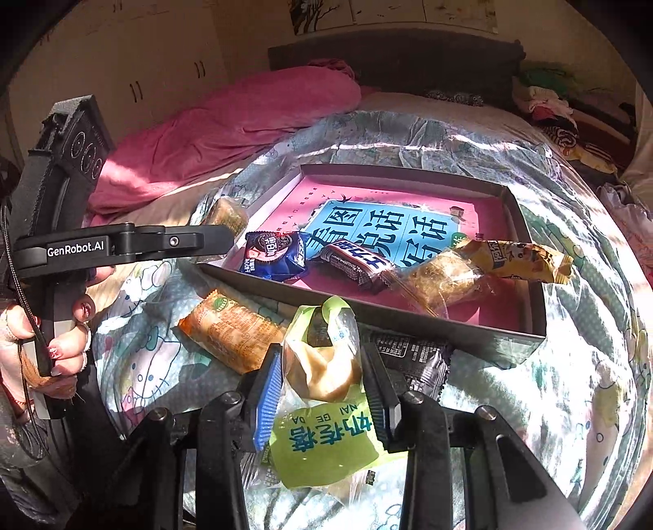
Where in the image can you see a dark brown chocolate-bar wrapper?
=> (x=359, y=265)
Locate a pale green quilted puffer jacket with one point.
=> No pale green quilted puffer jacket in this image
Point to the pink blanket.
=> (x=229, y=118)
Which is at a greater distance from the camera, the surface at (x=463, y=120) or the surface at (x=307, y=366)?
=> The surface at (x=463, y=120)
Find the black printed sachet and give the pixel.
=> (x=412, y=359)
